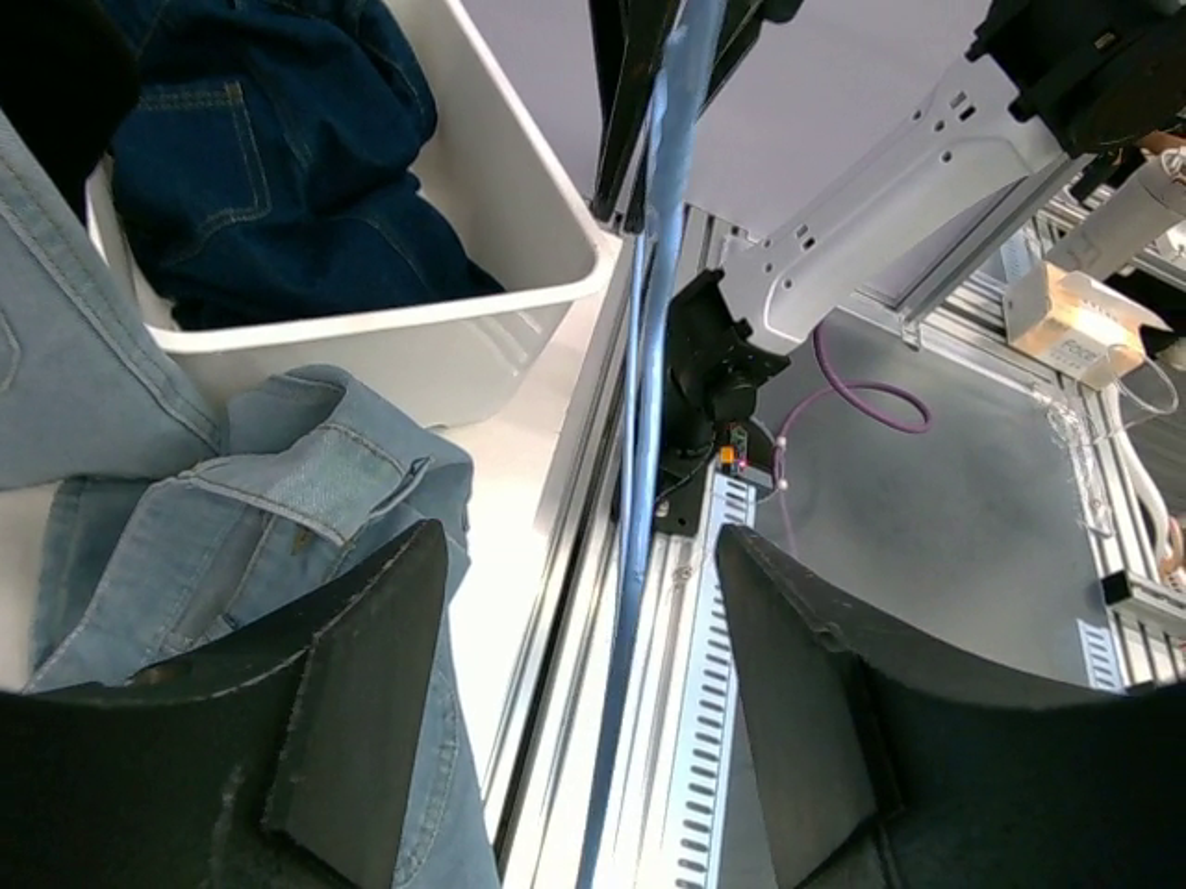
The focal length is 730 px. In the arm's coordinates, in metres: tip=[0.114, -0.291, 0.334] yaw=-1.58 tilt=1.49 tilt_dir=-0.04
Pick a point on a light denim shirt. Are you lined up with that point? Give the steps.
Light denim shirt: pixel (195, 519)
Going straight down, the gripper lands at: (396, 801)
Error right in the image ≈ -0.124 m
Error up in the image ≈ 0.101 m
Image right, in the arm's axes = (cos(yaw), sin(yaw)) = (cos(-1.58), sin(-1.58)) = (-0.009, -1.000)
Image up, in the arm's axes = (-sin(yaw), cos(yaw)) = (1.000, -0.009)
Move = error right × image right + error up × image up = -0.124 × (-0.009, -1.000) + 0.101 × (1.000, -0.009) = (0.102, 0.123) m
Goal = tip + move = (0.114, -0.291) + (0.102, 0.123) = (0.216, -0.168) m
Length of the move = √(0.102² + 0.123²) = 0.160 m
Lined up (within 0.02 m)? 0.160 ≥ 0.02, so no
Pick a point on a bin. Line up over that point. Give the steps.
Bin: pixel (451, 362)
Going straight down, the gripper lands at: (396, 801)
Error right in the image ≈ -0.018 m (measured parallel to the ground, though from here the point appears right of the landing spot)
Error up in the image ≈ 0.220 m
Image right, in the arm's axes = (cos(yaw), sin(yaw)) = (cos(-1.58), sin(-1.58)) = (-0.009, -1.000)
Image up, in the arm's axes = (-sin(yaw), cos(yaw)) = (1.000, -0.009)
Move = error right × image right + error up × image up = -0.018 × (-0.009, -1.000) + 0.220 × (1.000, -0.009) = (0.220, 0.016) m
Goal = tip + move = (0.114, -0.291) + (0.220, 0.016) = (0.334, -0.275) m
Length of the move = √(0.220² + 0.016²) = 0.221 m
Lined up before moving (within 0.02 m)? 0.221 ≥ 0.02, so no
